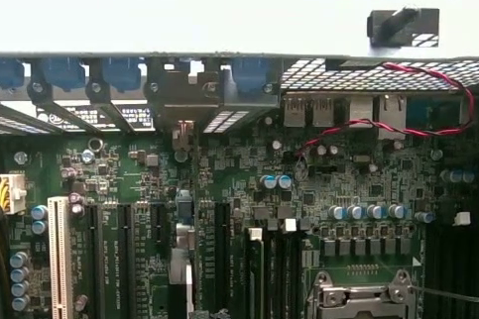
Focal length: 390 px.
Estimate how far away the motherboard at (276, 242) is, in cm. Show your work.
Real span ≈ 27.4 cm
Opposite edges: (11, 233), (424, 247)
Apparent span = sqrt((424 - 11)^2 + (247 - 233)^2) = 413 px
Distance = focal length * real span / apparent span = 390 * 27.4 / 413 = 25.9 cm
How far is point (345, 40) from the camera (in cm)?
10.0
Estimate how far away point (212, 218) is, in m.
0.253
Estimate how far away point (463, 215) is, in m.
0.245
